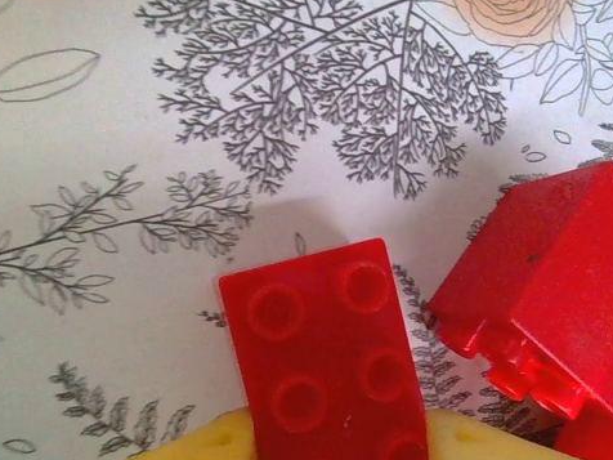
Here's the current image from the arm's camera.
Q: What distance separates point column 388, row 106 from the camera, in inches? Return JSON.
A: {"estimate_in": 4.6}
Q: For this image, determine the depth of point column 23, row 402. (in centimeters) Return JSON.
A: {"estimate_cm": 9.5}
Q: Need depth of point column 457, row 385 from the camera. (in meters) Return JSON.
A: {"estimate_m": 0.115}
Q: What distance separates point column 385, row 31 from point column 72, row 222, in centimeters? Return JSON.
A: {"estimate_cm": 8.0}
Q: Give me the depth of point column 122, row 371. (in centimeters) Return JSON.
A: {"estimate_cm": 9.9}
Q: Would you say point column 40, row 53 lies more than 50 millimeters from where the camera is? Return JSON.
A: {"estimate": true}
